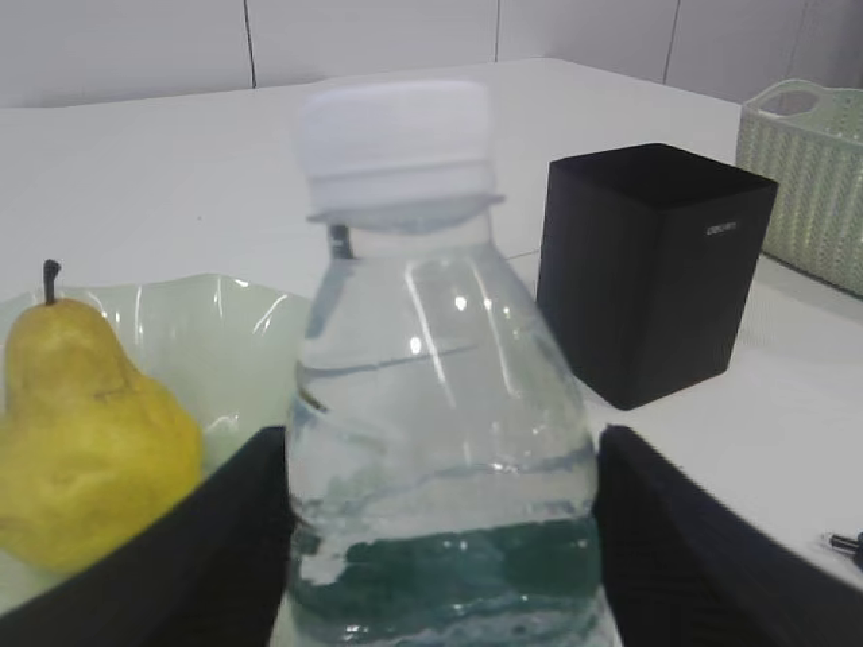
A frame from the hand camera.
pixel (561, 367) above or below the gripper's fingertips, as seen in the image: above
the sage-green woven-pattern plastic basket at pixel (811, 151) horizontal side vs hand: right
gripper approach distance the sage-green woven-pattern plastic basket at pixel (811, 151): 306 millimeters
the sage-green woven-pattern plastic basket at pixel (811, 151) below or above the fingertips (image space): above
